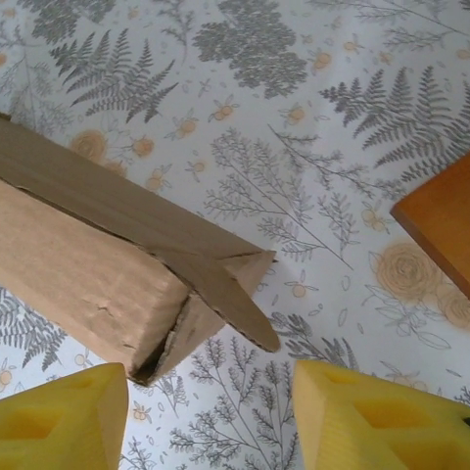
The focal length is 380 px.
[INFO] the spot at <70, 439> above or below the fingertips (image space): below
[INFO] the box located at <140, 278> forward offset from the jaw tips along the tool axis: 44 mm
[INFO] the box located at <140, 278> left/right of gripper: left
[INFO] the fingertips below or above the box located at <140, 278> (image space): below
